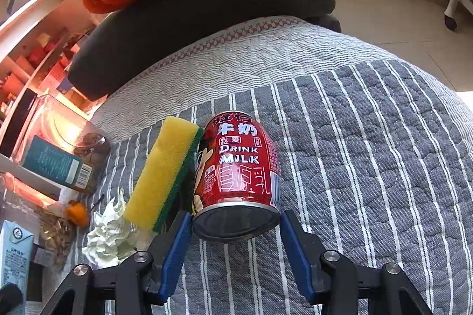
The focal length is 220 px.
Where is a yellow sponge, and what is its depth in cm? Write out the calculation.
Pixel: (162, 173)
Edge pixels: (143, 166), (179, 181)
Size in pixels = √((179 - 143)² + (181 - 166)²) = 39 px
True size ≈ 2.5 cm
Distance from the camera = focal length × true size / size in pixels = 220 × 2.5 / 39 = 14.1 cm
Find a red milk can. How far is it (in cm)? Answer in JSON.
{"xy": [239, 170], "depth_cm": 11.1}
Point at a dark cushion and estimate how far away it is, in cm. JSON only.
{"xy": [207, 9], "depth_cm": 26.4}
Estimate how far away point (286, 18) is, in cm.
23.5
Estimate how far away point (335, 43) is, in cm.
18.2
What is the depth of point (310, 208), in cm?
12.9
